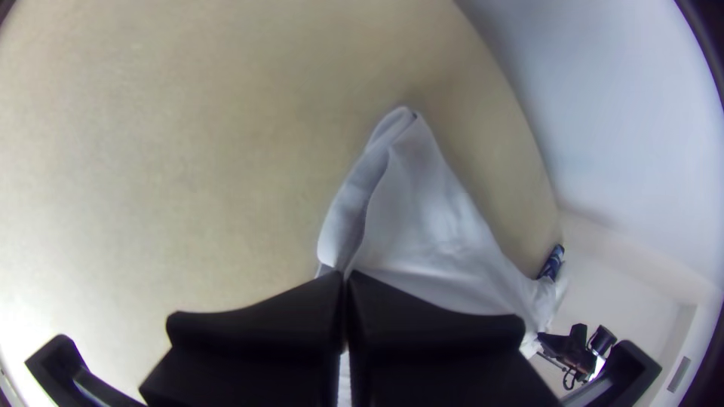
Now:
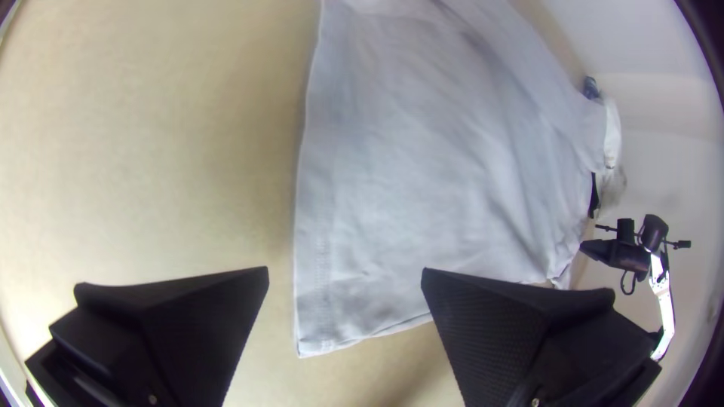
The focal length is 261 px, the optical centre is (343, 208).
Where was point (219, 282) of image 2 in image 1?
on the gripper
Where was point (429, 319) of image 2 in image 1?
out of view
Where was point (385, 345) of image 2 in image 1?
out of view
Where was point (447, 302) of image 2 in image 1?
out of view
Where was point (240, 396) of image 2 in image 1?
out of view
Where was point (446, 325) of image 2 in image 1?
out of view
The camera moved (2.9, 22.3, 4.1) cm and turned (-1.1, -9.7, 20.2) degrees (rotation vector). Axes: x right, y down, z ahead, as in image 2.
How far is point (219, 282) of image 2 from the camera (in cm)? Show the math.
Same point in image 1: it moves with the camera, so can't triangulate
Depth by eye ≈ 6.9 cm
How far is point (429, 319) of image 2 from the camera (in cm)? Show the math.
Same point in image 1: out of view, so can't triangulate
Depth by eye ≈ 18.6 cm
